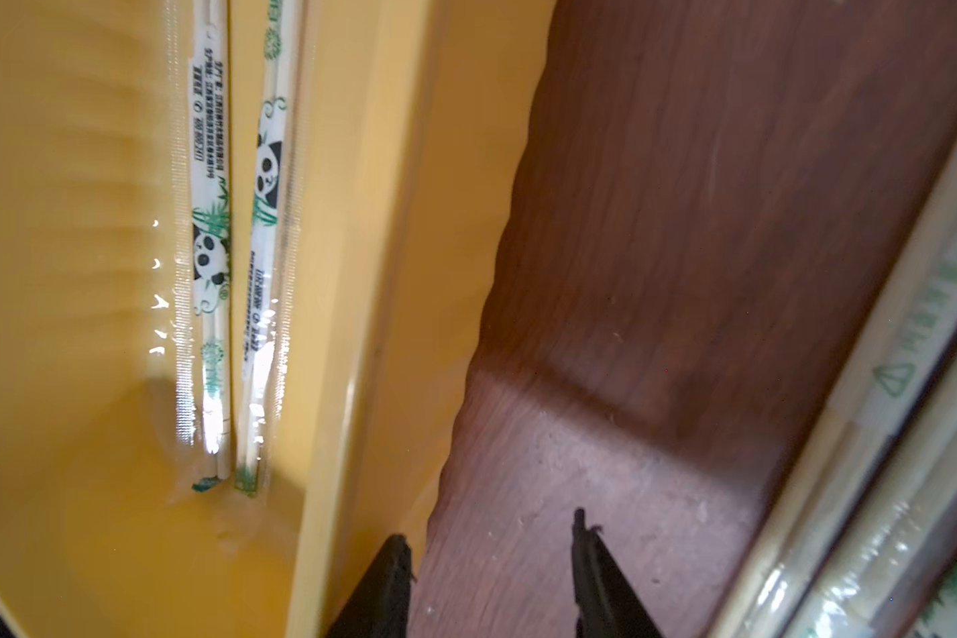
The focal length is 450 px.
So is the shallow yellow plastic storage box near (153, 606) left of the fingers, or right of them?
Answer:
It's left for the shallow yellow plastic storage box.
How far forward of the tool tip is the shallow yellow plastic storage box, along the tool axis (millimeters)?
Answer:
23 mm forward.
